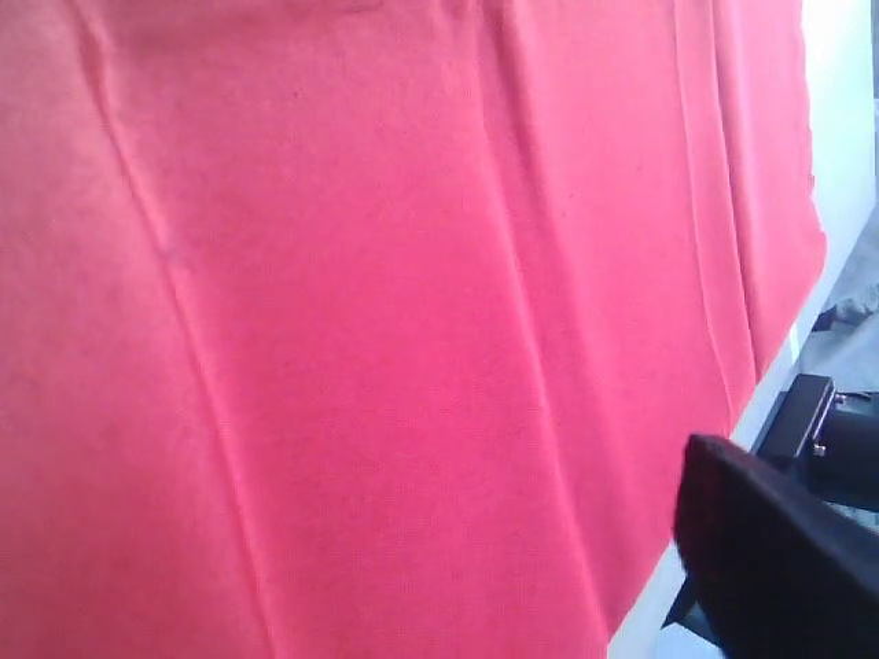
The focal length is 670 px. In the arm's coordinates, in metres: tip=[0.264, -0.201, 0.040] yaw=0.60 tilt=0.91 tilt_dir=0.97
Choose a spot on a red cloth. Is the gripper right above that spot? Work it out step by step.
Red cloth: pixel (386, 288)
Spot straight below the gripper: (271, 430)
Offset right in the image ≈ 0.036 m
Offset up in the image ≈ 0.031 m
Image right, in the arm's axes = (cos(yaw), sin(yaw)) = (cos(0.60), sin(0.60)) = (0.825, 0.565)
Image up, in the arm's axes = (-sin(yaw), cos(yaw)) = (-0.565, 0.825)
Move = offset right · image right + offset up · image up = 0.036 · (0.825, 0.565) + 0.031 · (-0.565, 0.825) = (0.012, 0.046) m
New position = tip + move = (0.264, -0.201) + (0.012, 0.046) = (0.276, -0.155) m
Length of the move = √(0.012² + 0.046²) = 0.048 m
Lined up (within 0.02 m)? 0.048 ≥ 0.02, so no
